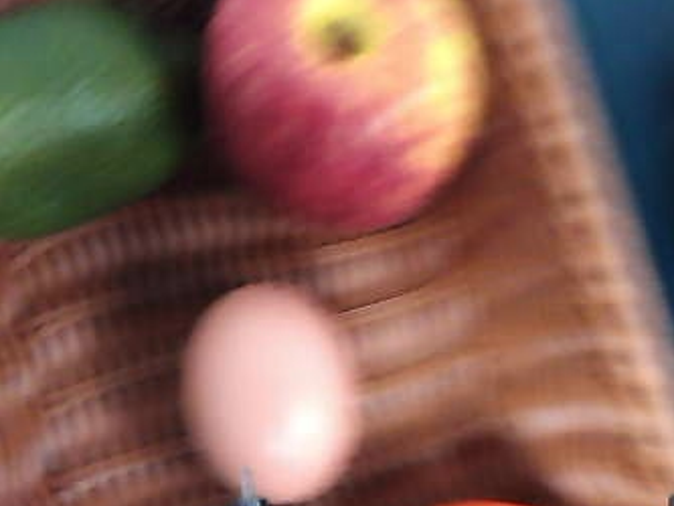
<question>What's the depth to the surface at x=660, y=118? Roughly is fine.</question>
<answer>12in</answer>
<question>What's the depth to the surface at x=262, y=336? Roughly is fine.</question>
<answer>10in</answer>
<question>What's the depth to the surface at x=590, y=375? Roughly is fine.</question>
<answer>10in</answer>
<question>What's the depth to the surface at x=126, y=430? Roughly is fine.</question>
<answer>11in</answer>
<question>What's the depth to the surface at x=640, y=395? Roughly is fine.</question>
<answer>9in</answer>
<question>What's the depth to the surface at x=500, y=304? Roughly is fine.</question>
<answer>11in</answer>
